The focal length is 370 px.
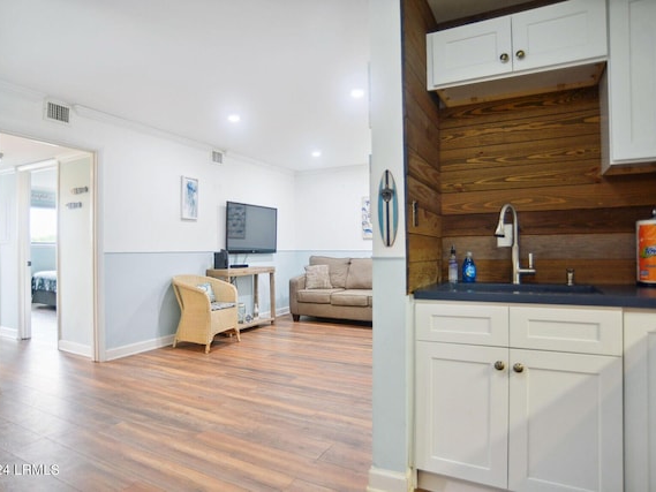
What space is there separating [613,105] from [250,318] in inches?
178

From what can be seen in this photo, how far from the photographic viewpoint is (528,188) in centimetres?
196

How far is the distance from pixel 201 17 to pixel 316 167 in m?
4.16

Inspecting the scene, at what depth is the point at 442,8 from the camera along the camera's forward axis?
6.52ft

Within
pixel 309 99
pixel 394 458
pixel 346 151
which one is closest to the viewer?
pixel 394 458

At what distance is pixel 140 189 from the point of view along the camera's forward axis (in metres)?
4.11

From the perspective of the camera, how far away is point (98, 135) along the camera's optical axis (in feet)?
12.3

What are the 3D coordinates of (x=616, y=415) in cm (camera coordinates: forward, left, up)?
(130, -103, -61)

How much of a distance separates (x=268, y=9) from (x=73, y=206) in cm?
328

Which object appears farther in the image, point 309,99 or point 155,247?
point 155,247

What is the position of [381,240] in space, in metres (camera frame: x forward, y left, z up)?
(1.61, -0.23, 0.03)

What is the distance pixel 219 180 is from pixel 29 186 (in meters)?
2.41

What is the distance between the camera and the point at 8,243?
5028 mm

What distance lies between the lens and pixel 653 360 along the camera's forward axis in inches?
50.4

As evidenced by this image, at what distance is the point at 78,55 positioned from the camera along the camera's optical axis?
2655 millimetres

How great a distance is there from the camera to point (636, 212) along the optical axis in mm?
1759

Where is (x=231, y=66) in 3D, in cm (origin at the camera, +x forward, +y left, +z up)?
(281, 73, 135)

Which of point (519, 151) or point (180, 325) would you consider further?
point (180, 325)

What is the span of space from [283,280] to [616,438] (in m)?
5.40

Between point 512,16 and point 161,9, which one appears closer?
point 512,16

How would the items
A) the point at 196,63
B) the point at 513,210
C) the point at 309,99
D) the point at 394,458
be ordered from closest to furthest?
1. the point at 394,458
2. the point at 513,210
3. the point at 196,63
4. the point at 309,99

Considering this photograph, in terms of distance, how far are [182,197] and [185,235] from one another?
0.47m

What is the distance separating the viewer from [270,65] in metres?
2.79
